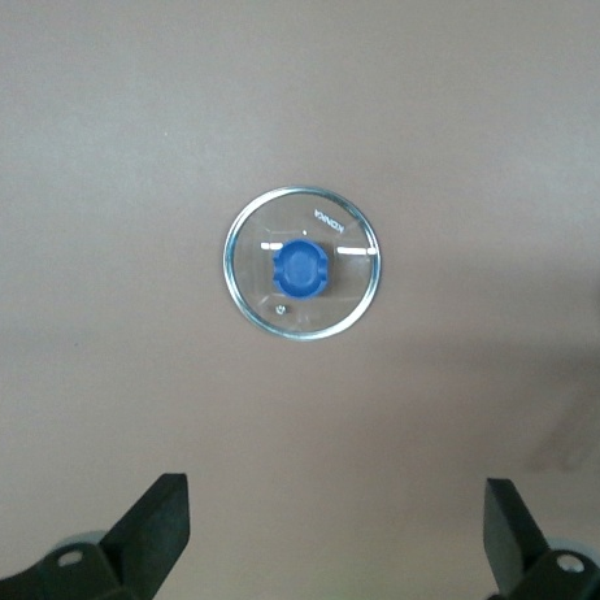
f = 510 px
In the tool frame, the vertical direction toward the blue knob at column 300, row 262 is up.
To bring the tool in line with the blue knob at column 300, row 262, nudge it left.
